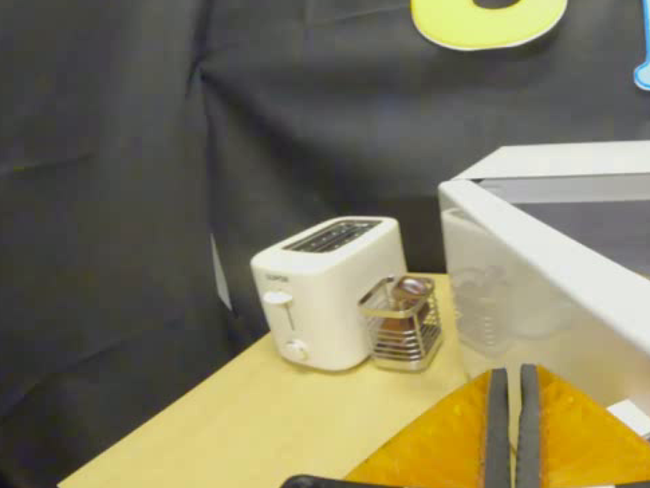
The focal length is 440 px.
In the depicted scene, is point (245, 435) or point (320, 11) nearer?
point (245, 435)

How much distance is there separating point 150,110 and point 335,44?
440 mm

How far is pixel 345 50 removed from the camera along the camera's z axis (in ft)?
2.556

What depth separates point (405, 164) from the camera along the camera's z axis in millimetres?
788

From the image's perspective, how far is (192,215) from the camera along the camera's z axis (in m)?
0.969

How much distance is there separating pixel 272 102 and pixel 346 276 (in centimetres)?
52.9

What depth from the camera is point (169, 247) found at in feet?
3.030

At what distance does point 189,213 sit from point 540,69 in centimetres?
81.4

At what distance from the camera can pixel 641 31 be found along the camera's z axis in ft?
1.658

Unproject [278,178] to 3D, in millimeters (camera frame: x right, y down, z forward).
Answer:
(-107, -154, 937)

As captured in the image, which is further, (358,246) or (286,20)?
(286,20)

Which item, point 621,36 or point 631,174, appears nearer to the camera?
point 631,174

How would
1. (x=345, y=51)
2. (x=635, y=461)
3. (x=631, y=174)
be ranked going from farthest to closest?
(x=345, y=51)
(x=631, y=174)
(x=635, y=461)

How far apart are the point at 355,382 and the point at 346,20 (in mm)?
741

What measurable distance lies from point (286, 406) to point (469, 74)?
67.4 centimetres

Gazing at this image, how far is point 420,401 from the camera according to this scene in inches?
18.54

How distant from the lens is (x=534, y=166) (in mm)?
405

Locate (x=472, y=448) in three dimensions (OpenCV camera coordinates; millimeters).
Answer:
(33, 64, 101)

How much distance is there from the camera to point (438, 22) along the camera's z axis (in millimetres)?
676

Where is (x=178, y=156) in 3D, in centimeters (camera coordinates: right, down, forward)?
(-34.9, -20.1, 93.4)

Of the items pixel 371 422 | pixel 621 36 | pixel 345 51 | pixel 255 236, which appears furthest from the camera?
pixel 255 236

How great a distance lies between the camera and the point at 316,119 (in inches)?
33.31

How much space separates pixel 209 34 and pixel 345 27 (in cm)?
39.9
